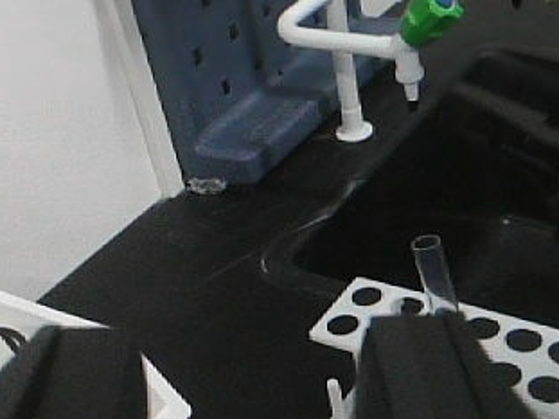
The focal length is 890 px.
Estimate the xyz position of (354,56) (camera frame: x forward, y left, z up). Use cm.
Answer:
(113.7, -10.1, 19.8)

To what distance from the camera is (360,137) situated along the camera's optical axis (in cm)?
104.9

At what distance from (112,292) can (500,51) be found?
2.026 feet

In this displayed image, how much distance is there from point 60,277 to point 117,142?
0.16 meters

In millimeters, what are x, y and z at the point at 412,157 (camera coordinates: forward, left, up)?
(1049, -160, 61)

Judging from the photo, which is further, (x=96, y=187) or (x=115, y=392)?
(x=96, y=187)

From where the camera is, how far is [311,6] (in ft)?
3.02

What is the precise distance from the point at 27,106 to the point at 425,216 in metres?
0.50

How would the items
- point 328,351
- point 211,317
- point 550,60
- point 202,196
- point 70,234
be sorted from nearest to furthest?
1. point 328,351
2. point 211,317
3. point 70,234
4. point 202,196
5. point 550,60

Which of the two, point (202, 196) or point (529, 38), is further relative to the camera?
point (529, 38)

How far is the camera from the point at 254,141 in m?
0.99

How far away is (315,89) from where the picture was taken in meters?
1.08

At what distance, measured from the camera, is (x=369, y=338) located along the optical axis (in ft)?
0.39

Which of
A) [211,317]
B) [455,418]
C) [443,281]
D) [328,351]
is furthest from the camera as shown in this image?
[211,317]

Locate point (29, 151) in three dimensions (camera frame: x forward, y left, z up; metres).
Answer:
(0.855, 0.242, 0.056)

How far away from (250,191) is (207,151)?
66 mm

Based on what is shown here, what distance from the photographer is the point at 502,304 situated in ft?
3.39

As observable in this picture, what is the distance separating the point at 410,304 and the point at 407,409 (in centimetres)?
54.6

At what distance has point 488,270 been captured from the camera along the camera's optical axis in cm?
109.8

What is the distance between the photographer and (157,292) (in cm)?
87.3

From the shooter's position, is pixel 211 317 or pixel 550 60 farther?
pixel 550 60

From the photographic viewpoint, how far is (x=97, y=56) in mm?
906

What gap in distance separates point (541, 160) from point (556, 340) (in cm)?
17.4
